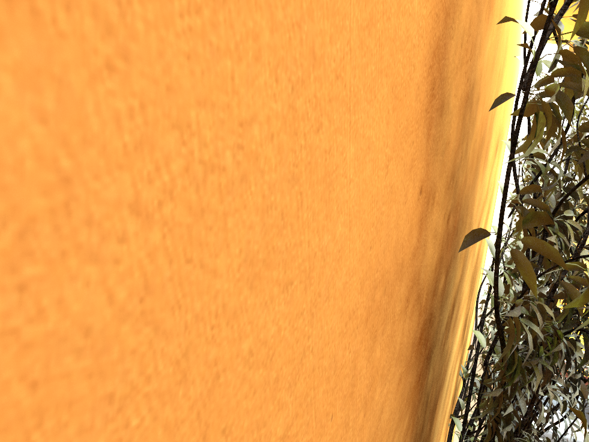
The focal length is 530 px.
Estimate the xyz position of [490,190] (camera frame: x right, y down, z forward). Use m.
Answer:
(0.89, -0.14, 2.42)

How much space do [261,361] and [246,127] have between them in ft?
0.50

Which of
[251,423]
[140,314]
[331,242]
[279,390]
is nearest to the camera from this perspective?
[140,314]

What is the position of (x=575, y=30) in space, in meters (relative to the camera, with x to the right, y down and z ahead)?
(0.39, -0.26, 0.73)

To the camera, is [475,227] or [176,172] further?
[475,227]

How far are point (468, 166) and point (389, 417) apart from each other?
721 millimetres

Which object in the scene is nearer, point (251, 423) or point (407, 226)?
point (251, 423)

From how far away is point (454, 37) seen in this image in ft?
2.64

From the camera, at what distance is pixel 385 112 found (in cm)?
51

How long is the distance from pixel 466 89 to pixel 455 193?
0.23 metres

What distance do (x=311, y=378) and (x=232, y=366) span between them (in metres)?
0.15

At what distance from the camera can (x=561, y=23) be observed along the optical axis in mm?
1092

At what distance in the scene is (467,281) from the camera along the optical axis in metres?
2.01

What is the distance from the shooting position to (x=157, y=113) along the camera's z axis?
20 cm

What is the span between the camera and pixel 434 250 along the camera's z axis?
1.00 metres

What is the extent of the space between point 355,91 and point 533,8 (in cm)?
729

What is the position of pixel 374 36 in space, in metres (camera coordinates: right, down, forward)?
(0.07, -0.15, 0.44)

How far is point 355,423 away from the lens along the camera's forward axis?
0.62 meters

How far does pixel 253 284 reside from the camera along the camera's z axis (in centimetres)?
30

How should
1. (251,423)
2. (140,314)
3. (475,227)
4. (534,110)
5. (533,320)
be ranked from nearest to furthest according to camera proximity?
1. (140,314)
2. (251,423)
3. (534,110)
4. (533,320)
5. (475,227)

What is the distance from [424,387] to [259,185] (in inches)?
42.0

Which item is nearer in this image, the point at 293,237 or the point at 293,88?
the point at 293,88

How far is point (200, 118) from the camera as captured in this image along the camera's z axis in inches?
9.0
